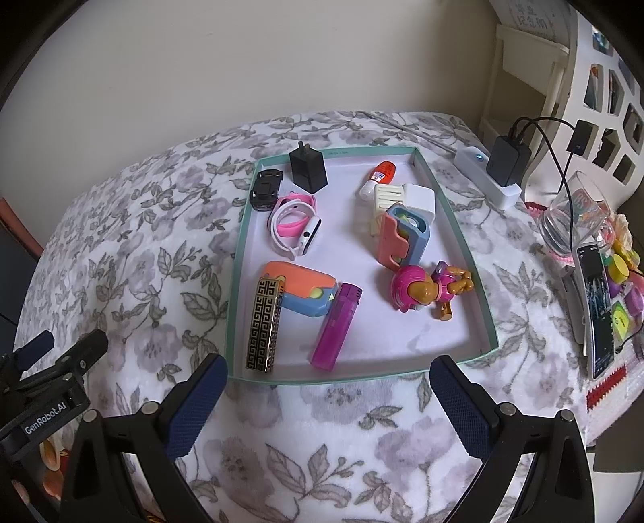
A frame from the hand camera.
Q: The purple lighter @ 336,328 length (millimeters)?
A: 80 mm.
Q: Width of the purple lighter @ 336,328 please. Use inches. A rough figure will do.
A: 1 in.
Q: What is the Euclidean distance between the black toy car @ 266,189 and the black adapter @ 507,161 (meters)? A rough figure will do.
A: 0.31 m.
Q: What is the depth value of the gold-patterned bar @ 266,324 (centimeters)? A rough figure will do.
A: 20 cm.
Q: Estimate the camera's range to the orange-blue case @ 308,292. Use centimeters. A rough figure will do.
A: 22 cm.
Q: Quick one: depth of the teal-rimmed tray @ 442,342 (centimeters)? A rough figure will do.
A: 20 cm.
